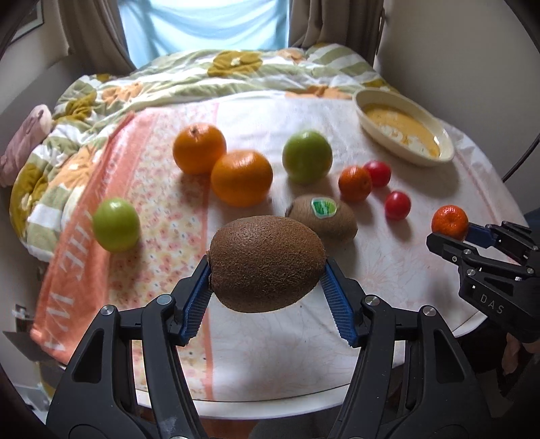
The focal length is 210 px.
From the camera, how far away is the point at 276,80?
2.292ft

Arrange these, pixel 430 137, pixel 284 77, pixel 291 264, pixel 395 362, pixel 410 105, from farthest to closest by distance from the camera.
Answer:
pixel 284 77 → pixel 410 105 → pixel 430 137 → pixel 395 362 → pixel 291 264

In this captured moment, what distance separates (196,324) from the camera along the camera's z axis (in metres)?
0.07

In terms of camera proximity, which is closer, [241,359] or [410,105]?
[241,359]

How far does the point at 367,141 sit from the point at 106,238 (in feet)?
1.11

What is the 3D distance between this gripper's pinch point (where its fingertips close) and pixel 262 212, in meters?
0.08

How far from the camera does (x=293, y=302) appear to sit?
95mm

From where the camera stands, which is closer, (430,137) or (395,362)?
(395,362)

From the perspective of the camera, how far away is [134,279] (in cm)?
15.9

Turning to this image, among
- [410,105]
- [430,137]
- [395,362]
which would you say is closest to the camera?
[395,362]

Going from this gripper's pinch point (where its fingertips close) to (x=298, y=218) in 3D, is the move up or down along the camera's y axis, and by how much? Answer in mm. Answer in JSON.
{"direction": "up", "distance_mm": 25}

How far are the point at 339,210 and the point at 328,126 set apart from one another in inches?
6.86

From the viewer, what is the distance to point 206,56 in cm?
82.1

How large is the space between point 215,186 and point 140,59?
1590 millimetres

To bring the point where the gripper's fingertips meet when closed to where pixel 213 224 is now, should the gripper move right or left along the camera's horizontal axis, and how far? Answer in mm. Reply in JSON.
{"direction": "left", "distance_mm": 53}

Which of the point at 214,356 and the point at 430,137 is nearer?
the point at 214,356

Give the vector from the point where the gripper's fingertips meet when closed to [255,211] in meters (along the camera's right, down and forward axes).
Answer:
(-0.013, -0.030, 0.072)

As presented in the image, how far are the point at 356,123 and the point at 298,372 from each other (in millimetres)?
334

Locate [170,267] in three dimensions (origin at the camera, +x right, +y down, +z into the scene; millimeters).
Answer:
(-90, 55, 168)

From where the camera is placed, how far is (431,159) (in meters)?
0.21

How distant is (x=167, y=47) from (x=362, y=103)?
1451 millimetres

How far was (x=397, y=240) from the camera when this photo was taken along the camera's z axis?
18.5 centimetres

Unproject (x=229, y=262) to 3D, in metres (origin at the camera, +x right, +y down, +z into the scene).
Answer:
(-0.017, 0.025, 0.088)

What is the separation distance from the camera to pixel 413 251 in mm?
178

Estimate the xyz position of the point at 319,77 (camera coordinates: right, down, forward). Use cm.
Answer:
(20.6, -52.8, 72.0)

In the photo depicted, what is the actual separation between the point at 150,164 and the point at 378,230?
0.929ft

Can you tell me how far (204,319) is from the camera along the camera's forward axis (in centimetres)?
14.5
